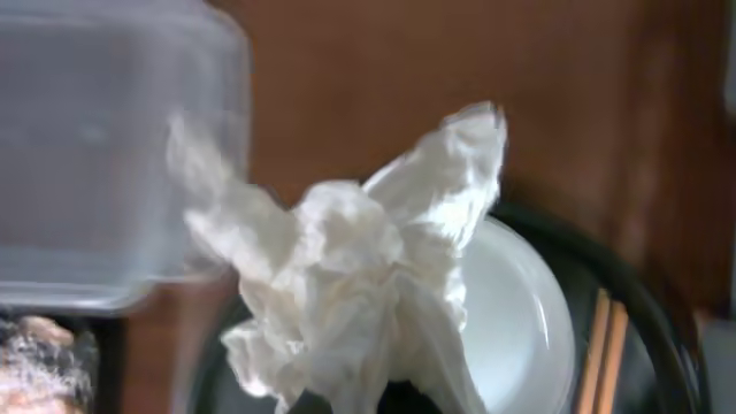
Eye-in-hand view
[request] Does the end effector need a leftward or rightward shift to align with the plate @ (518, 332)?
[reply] right
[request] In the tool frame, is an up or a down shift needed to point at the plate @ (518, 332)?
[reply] down
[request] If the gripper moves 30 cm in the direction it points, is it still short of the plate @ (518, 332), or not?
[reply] no
